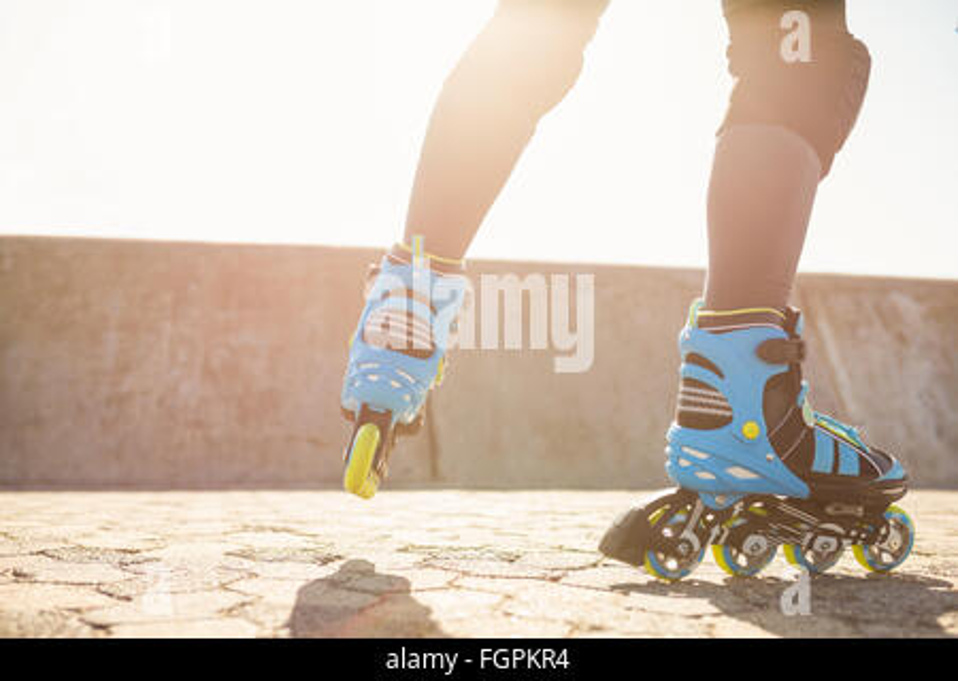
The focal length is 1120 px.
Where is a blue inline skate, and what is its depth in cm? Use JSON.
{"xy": [761, 464], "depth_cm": 113.5}
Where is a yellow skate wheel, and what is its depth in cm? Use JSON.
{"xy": [362, 462], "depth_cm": 118.5}
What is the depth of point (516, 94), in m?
1.283
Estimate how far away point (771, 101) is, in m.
1.193
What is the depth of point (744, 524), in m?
1.160
